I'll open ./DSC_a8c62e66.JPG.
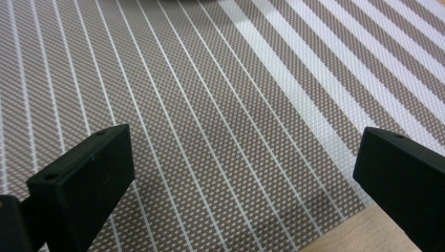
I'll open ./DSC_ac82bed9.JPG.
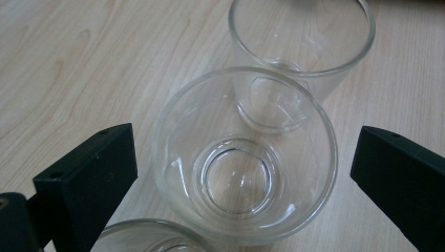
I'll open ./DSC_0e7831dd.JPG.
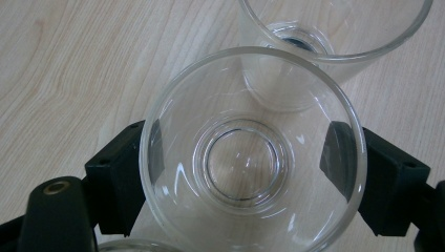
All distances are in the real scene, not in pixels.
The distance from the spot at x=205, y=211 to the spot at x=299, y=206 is 5.8cm.
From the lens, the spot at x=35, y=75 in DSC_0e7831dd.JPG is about 17.7cm away.
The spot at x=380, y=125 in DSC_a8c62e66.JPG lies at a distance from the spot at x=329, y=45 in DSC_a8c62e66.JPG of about 5.9cm.
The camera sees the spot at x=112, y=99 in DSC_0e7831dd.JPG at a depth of 17.0cm.
